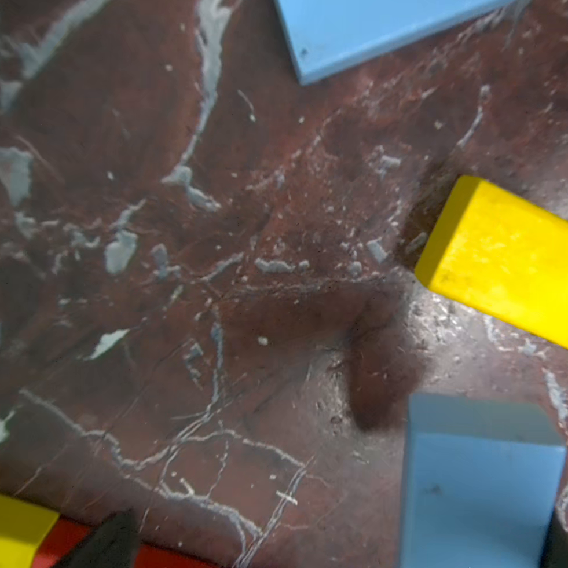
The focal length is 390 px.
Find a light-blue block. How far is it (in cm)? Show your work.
Pixel: (484, 450)
Opposite edges: (401, 522), (545, 534)
Size in pixels = √((545 - 401)² + (534 - 522)²) = 144 px
Real size ≈ 3.0 cm
Depth = focal length · real size / size in pixels = 390 · 3.0 / 144 = 8.1 cm
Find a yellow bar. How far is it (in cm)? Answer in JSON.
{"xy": [508, 259], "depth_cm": 10.5}
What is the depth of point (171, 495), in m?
0.138
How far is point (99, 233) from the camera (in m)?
0.110
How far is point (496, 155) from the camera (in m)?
0.112
